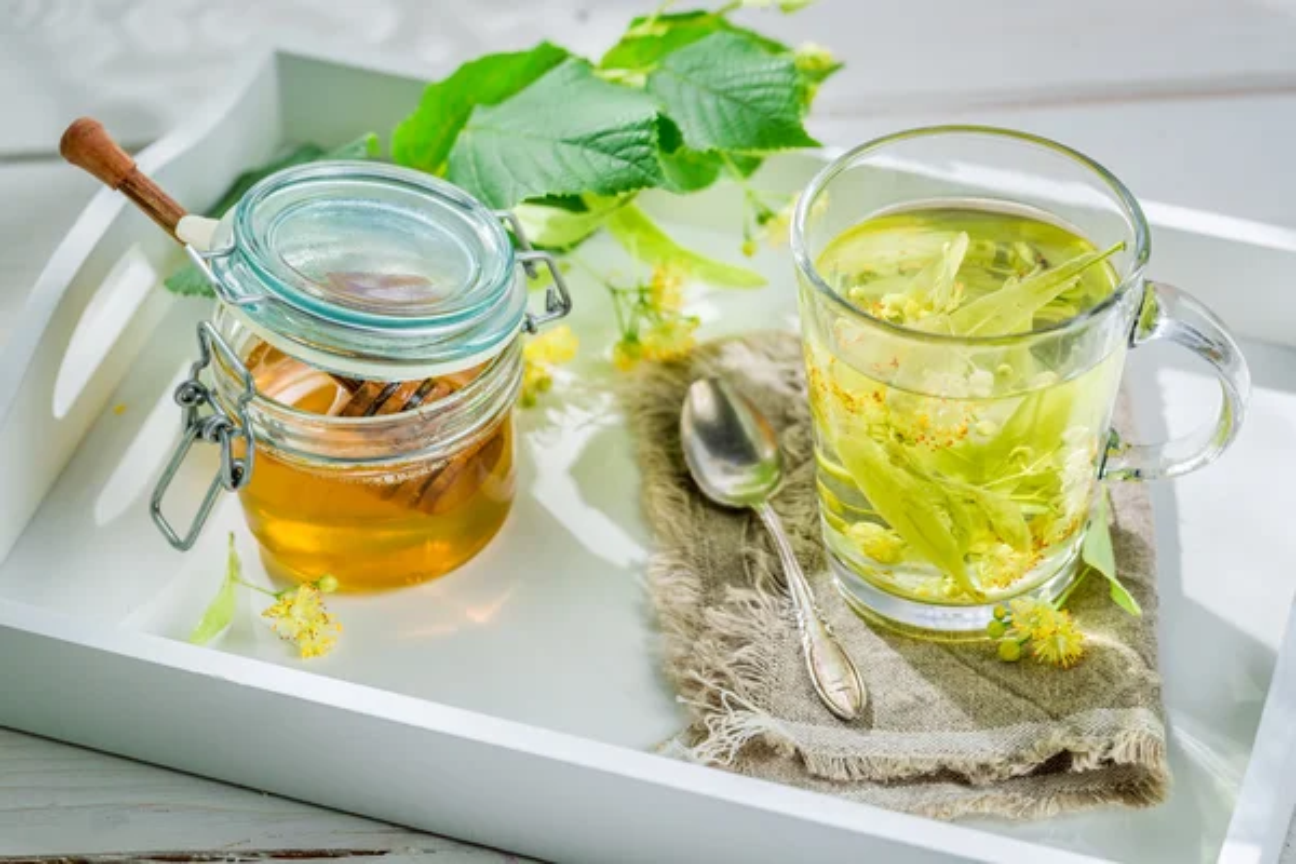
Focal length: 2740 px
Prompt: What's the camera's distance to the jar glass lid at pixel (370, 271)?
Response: 28.1 inches.

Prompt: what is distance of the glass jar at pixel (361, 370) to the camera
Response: 27.4 inches.

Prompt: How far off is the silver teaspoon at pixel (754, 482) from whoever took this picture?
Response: 30.2 inches.

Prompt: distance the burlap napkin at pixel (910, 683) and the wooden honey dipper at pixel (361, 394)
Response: 6.5 inches.

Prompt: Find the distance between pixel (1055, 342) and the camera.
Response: 26.2 inches.

